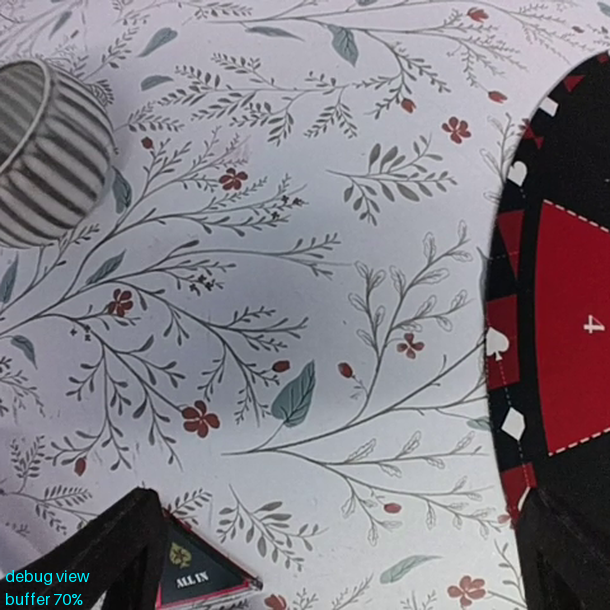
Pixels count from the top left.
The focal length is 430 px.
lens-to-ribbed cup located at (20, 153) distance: 14.7cm
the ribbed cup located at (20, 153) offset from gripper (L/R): left 14.0cm
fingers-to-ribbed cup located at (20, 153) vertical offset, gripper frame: up 8.2cm
